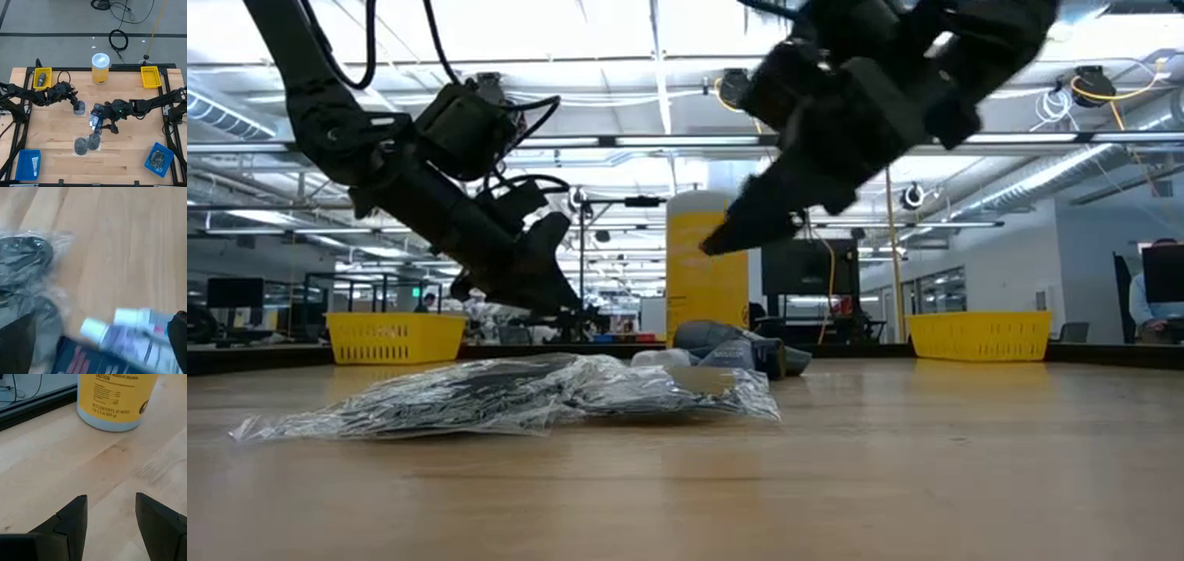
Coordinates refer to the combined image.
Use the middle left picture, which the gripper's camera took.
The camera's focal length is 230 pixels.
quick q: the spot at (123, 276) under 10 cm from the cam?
No.
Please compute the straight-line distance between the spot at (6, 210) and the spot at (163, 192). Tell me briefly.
20.9 cm or so.
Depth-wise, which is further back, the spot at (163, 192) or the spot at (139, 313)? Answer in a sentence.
The spot at (163, 192) lies farther out.
